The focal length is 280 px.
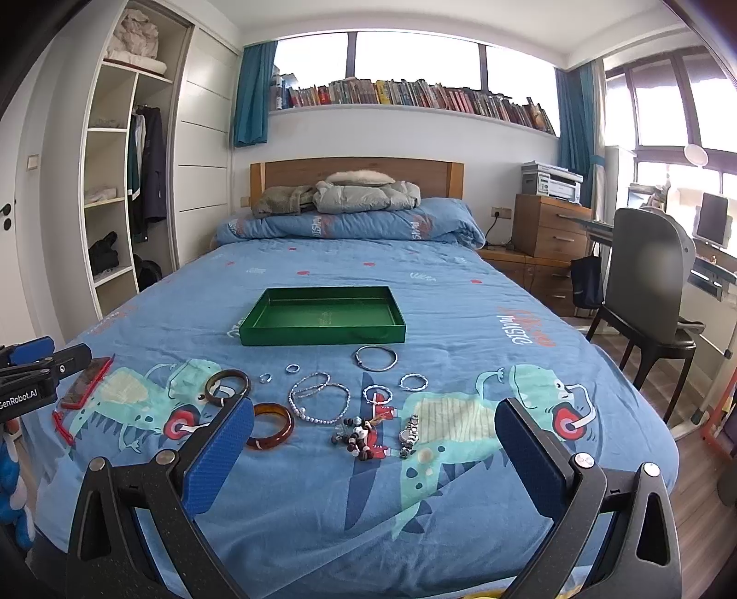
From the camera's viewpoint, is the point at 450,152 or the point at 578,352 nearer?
the point at 578,352

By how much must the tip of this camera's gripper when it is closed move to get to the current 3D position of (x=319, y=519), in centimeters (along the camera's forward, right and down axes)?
(8.7, -5.4, 15.8)

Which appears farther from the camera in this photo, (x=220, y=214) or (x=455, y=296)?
(x=220, y=214)

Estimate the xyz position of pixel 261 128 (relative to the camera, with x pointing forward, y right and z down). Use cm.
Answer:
(163.8, -83.4, -136.7)

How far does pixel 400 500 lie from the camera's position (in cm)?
24.0

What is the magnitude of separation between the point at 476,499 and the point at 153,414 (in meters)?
0.438

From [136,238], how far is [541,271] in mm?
2551

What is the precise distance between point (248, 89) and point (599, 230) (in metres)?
2.607

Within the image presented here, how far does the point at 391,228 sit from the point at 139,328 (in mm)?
1290

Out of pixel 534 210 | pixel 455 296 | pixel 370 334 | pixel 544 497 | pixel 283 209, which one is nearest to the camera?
pixel 544 497

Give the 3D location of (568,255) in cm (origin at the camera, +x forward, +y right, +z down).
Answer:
(164.9, 137.1, -41.5)

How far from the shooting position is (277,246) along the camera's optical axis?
1315mm

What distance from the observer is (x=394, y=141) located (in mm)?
1765

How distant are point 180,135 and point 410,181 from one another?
1583mm

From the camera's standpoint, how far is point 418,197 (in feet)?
5.192

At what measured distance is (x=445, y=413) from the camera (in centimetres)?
34.9

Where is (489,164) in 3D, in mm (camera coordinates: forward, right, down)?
(1793, 858, -1125)

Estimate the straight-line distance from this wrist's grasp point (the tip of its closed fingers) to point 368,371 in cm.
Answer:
30.2

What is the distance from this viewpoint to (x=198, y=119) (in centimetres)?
127.2

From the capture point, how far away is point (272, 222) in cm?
148.9

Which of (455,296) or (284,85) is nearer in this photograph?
(455,296)

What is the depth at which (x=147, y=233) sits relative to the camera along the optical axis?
1.303 metres

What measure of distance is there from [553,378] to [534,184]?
5.904 feet

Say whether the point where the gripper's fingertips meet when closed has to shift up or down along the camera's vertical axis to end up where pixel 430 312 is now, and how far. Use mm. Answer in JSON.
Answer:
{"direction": "up", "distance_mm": 42}

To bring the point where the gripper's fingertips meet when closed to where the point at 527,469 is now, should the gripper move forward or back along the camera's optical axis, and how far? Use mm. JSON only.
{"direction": "back", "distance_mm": 54}

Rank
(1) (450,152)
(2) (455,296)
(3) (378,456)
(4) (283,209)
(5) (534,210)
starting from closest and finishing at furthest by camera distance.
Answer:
1. (3) (378,456)
2. (2) (455,296)
3. (4) (283,209)
4. (5) (534,210)
5. (1) (450,152)

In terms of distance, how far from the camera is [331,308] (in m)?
0.634
